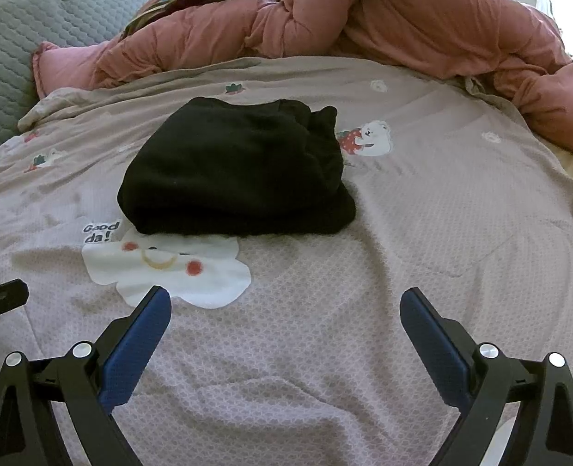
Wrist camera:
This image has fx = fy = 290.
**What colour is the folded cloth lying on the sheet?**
Black.

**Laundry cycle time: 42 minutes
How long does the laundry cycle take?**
42 minutes.

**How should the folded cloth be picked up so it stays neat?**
Support it from underneath, keeping it level.

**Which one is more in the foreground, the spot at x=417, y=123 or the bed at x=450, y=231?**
bed at x=450, y=231

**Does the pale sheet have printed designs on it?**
Yes, it does.

